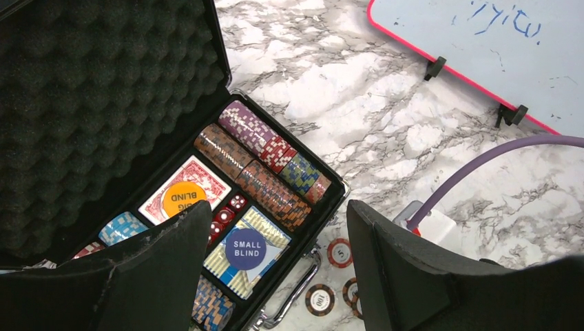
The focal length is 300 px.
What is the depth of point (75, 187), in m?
0.290
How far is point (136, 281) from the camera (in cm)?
7.5
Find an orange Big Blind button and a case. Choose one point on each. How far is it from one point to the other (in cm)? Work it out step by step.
Orange Big Blind button: at (185, 192), depth: about 35.1 cm
Case: at (63, 199), depth: about 29.0 cm
Difference in the image plane: about 9.8 cm
Depth difference = 35.1 - 29.0 = 6.1 cm
Straight-line distance = sqrt(difference in the image plane^2 + depth difference^2) = sqrt(9.8^2 + 6.1^2) = 11.5 cm
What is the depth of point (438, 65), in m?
0.468
